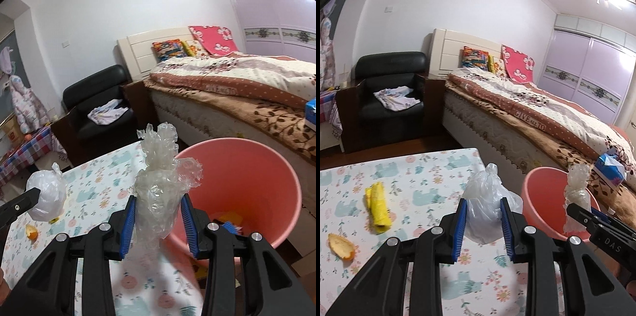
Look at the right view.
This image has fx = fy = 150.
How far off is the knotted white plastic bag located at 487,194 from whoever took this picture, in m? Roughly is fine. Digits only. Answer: 0.12
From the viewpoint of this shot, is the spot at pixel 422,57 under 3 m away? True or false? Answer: true
